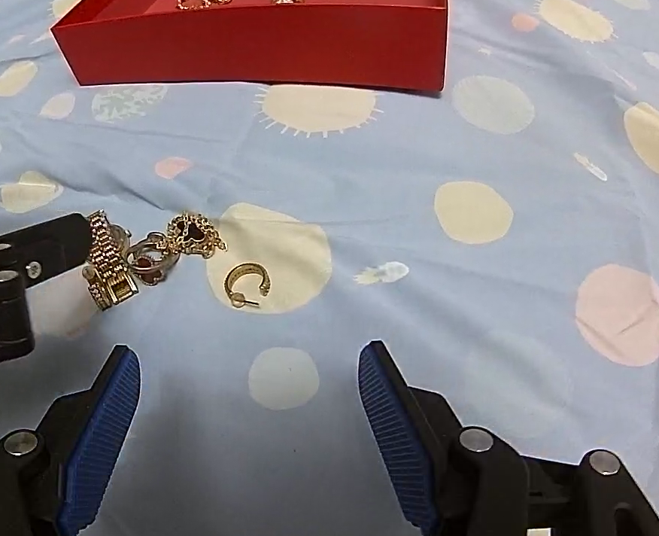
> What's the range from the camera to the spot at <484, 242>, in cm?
Approx. 18.1 centimetres.
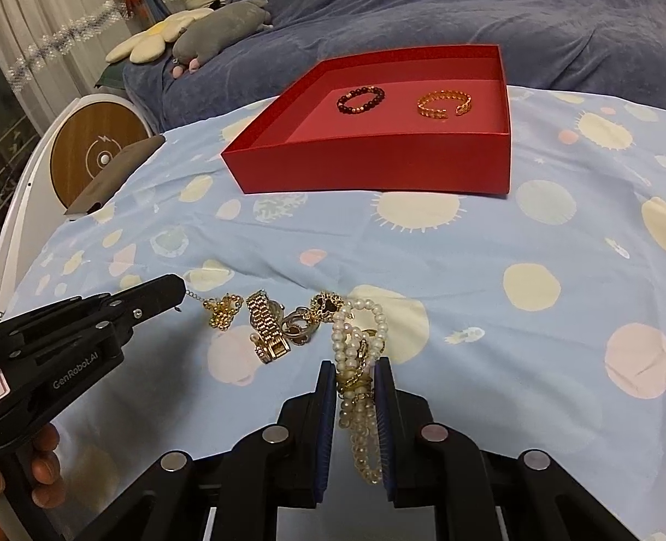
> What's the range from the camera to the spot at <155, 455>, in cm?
Approx. 16.5 centimetres.
